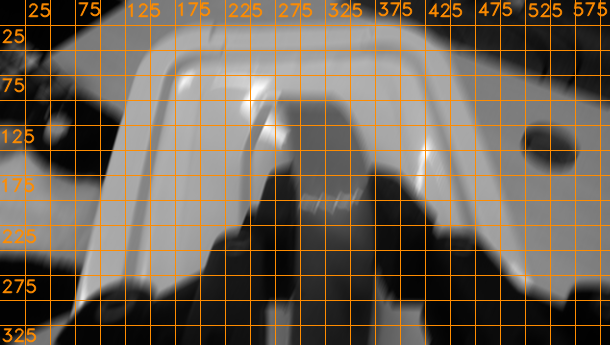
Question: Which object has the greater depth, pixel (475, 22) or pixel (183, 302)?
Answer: Pixel (475, 22).

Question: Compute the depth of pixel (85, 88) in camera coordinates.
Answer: 36.3 centimeters.

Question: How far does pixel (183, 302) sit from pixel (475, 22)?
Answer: 163.5 centimeters.

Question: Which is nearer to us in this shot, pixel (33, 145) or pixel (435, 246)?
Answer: Pixel (435, 246).

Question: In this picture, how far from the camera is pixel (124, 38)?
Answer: 40.3 centimeters.

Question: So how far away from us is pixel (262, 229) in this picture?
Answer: 7.5 centimeters.

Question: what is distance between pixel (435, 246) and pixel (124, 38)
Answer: 46.5 centimeters.

